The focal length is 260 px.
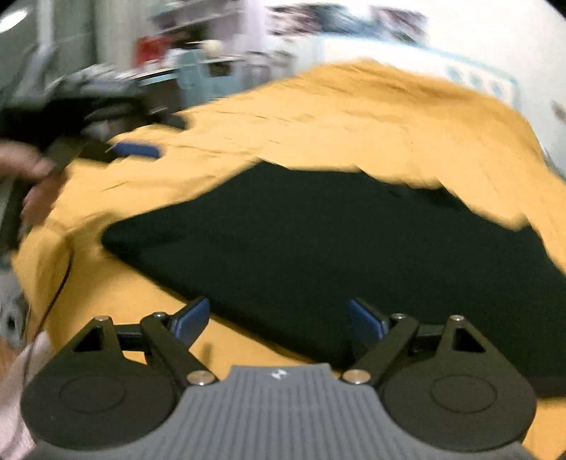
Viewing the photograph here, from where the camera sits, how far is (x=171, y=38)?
2127mm

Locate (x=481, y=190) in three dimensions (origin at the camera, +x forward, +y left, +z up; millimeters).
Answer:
(471, -449, 109)

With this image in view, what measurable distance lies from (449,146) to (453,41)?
133.9 cm

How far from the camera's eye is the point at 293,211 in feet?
1.06

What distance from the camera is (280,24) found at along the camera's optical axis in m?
1.72

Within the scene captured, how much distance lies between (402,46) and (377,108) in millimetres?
934

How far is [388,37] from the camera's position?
4.636 ft

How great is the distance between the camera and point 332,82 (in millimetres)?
1372

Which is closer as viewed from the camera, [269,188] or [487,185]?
[269,188]

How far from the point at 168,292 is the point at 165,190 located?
216 millimetres

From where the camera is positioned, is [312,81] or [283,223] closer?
[283,223]

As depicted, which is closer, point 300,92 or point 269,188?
point 269,188

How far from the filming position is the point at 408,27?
1.29 metres

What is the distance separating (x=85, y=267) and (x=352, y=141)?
2.079ft

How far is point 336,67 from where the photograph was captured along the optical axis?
1463mm

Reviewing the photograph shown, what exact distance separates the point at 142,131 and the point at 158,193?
445mm

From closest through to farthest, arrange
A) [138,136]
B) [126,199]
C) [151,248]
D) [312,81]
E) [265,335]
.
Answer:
[265,335] → [151,248] → [126,199] → [138,136] → [312,81]

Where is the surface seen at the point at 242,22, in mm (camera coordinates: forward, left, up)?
(1632, 329, 1779)

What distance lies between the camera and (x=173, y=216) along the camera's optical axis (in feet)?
0.98

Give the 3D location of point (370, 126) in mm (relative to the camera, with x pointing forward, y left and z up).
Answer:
(809, -295, 380)

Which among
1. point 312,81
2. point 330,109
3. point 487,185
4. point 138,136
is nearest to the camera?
point 487,185

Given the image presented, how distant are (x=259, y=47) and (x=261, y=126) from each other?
174.7 centimetres

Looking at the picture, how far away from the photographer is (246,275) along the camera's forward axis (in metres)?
0.24
